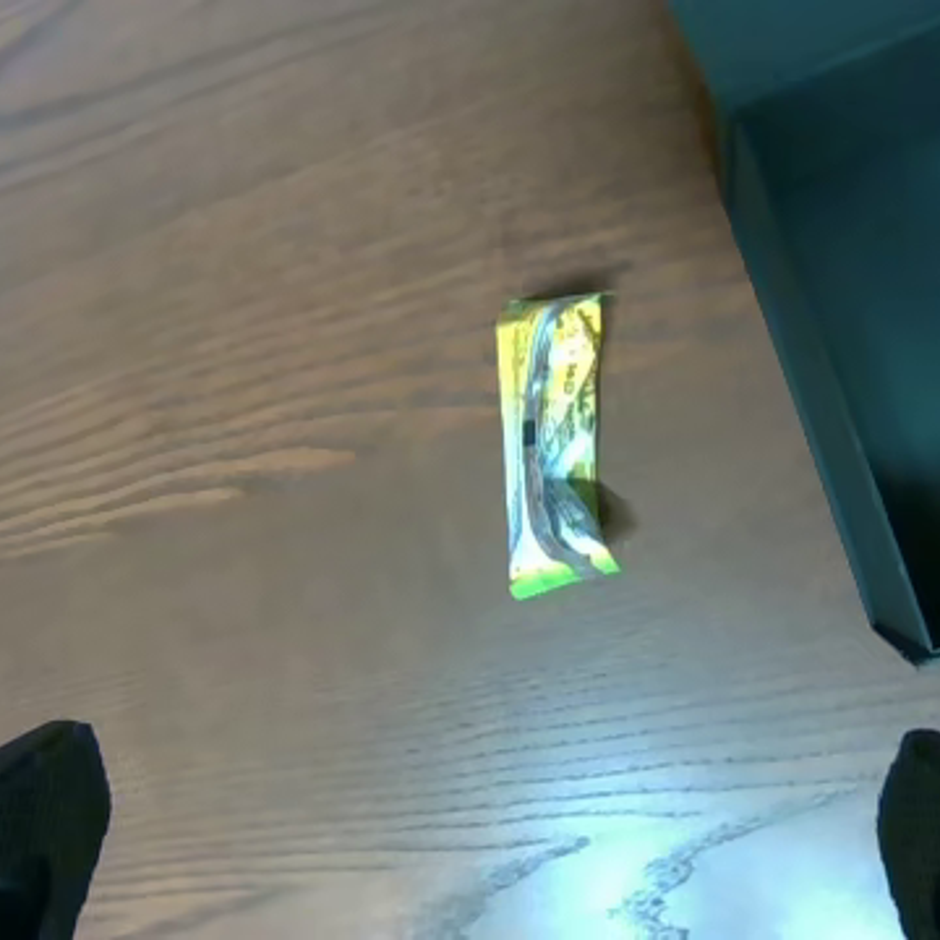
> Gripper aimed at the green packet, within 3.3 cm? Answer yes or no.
no
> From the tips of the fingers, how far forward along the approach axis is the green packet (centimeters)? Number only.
23.4
